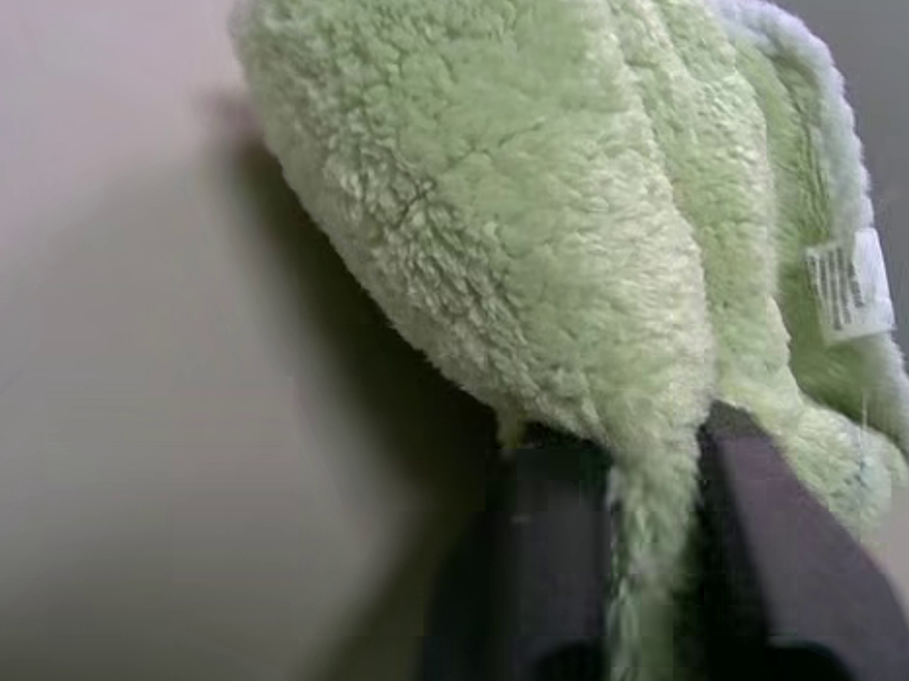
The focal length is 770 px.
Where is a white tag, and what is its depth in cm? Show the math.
Position in the image: (847, 283)
Opposite edges: (841, 242), (861, 335)
Apparent size = √((861 - 841)² + (335 - 242)²) = 95 px
Actual size ≈ 1.7 cm
Distance = focal length × actual size / apparent size = 770 × 1.7 / 95 = 13.8 cm
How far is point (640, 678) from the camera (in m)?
0.069
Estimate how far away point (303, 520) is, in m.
0.101
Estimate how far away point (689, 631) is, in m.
0.070
